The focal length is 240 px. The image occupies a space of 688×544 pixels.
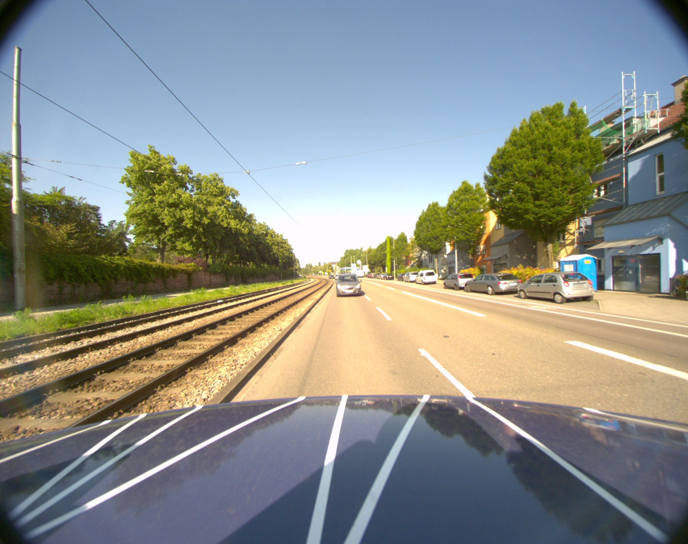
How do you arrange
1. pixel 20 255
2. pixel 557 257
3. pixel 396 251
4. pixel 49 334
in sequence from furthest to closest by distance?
pixel 396 251 → pixel 557 257 → pixel 20 255 → pixel 49 334

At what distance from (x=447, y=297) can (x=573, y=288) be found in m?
5.98

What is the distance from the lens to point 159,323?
9473 mm

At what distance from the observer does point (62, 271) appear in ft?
40.9

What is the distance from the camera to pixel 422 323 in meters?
7.60

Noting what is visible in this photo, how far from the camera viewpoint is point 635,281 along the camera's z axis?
42.8 ft

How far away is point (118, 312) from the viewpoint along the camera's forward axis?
9174mm

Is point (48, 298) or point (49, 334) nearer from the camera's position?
point (49, 334)

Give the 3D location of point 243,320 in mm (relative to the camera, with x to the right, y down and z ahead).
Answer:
(-4084, 1829, 9653)

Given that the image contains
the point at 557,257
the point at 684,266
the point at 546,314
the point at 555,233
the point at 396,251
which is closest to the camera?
the point at 546,314

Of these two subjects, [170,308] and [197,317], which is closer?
[197,317]

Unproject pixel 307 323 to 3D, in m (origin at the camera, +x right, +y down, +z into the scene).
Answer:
(-1.34, 1.73, 8.56)

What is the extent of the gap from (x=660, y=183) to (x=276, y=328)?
2275 centimetres

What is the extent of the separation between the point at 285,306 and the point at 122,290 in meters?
12.2

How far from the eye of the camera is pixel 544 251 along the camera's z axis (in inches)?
869

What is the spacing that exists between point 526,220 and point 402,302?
40.5 ft

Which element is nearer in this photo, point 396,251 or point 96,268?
point 96,268

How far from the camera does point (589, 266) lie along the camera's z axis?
14280mm

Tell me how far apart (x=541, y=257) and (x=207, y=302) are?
2778 cm

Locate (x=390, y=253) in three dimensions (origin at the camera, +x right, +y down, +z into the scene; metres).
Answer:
(12.51, -5.89, 67.67)

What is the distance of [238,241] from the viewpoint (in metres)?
49.1

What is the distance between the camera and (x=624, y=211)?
14.4 m

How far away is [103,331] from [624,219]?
25037 millimetres
